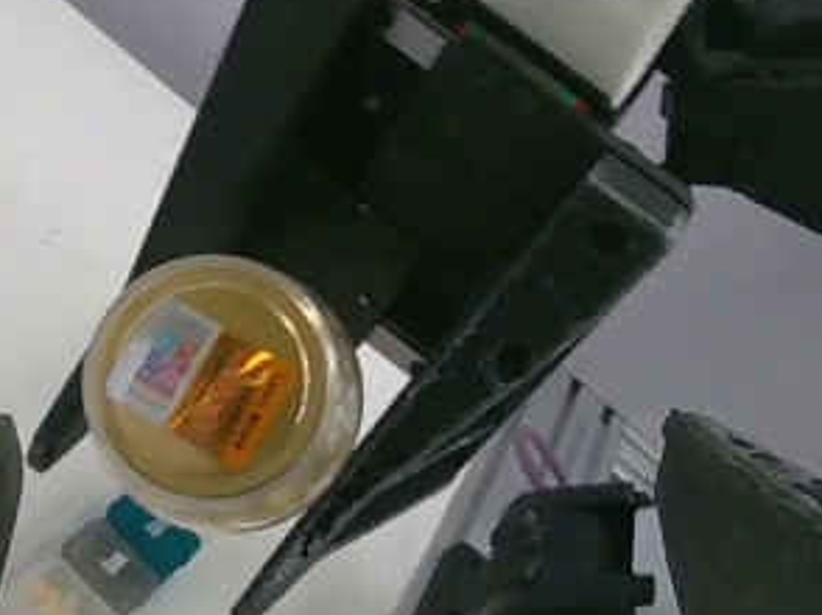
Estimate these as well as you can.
How broad is the vial seen at x=222, y=378?
=> Approx. 43 mm
At what distance from the camera does the vial seen at x=222, y=378 appear?
=> Approx. 169 mm
